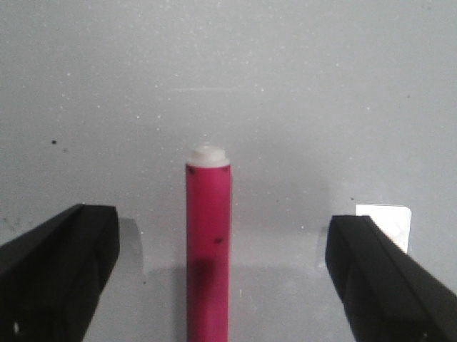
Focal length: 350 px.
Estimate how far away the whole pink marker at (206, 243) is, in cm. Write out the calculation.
Actual span ≈ 1.5 cm
Endpoints: (187, 243), (229, 243)
Span in pixels = 229 - 187 = 42 px
Distance = focal length × actual span / span in pixels = 350 × 1.5 / 42 = 12.5 cm
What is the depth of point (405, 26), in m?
0.13
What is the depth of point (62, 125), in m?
0.13
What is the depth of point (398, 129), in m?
0.13
